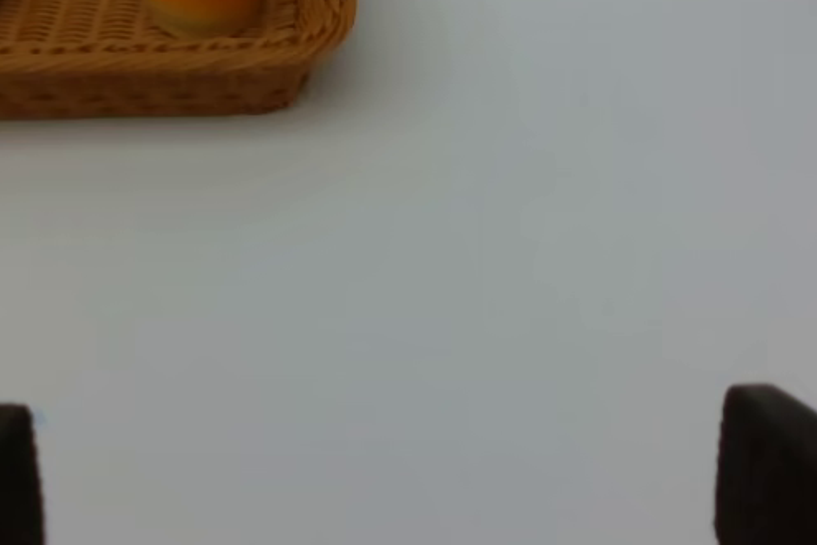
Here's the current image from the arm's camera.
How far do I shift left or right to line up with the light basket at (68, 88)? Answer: 14.5 cm to the left
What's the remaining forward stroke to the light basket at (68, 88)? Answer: 39.6 cm
